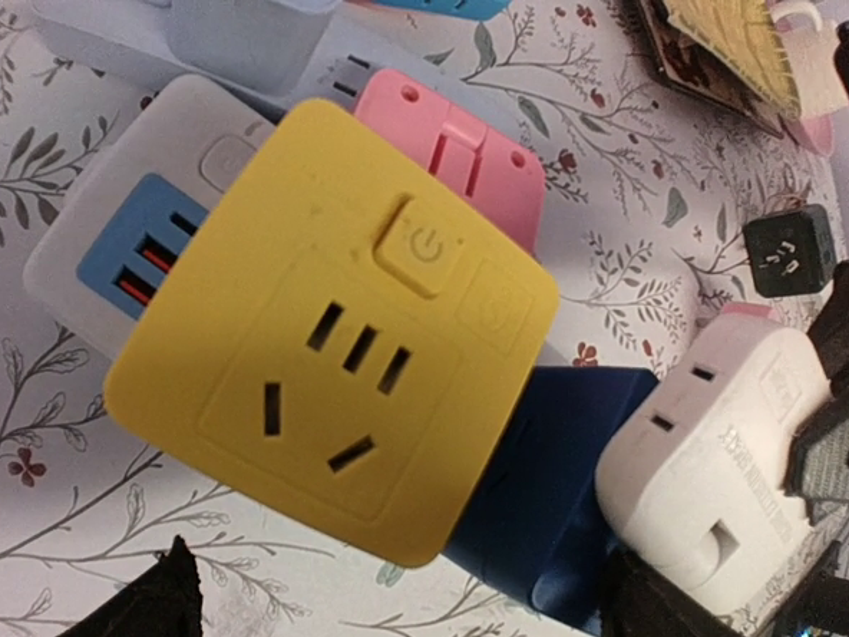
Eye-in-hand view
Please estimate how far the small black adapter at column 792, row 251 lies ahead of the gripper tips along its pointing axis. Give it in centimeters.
19.2 centimeters more.
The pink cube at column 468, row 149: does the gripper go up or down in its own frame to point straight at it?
Shift up.
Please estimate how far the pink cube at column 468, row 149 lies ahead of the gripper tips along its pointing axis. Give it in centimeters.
8.2 centimeters more.
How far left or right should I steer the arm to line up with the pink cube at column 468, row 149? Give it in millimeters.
Best guess: 19 millimeters to the right.
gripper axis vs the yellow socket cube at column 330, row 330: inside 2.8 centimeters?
no
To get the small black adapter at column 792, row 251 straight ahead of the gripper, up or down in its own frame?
Move up.
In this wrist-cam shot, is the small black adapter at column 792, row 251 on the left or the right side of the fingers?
The small black adapter at column 792, row 251? right.
